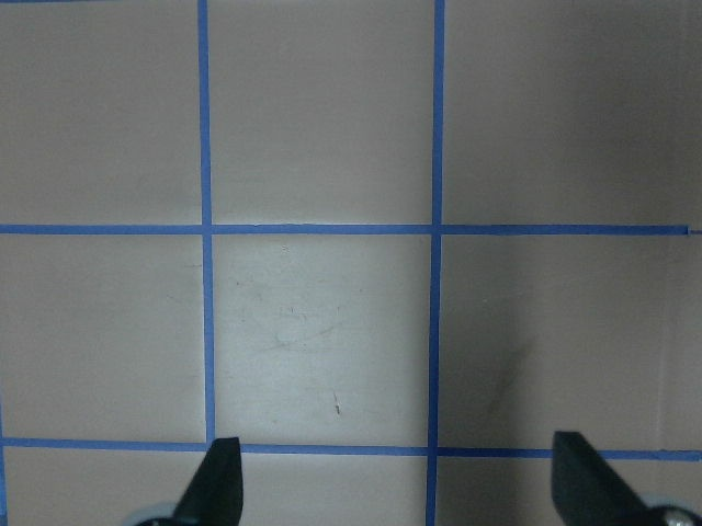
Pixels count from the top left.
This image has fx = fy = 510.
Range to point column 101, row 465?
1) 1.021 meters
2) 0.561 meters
2) 0.561 meters
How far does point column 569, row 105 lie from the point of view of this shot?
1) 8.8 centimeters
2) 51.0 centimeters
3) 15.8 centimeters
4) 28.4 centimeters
2) 51.0 centimeters
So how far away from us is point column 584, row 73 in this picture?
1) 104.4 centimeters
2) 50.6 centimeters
2) 50.6 centimeters
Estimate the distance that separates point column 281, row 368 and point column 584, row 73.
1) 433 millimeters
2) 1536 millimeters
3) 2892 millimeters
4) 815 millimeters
1) 433 millimeters
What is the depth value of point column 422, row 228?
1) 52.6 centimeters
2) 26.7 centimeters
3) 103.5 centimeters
1) 52.6 centimeters
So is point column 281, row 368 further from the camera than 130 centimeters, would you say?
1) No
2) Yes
1) No
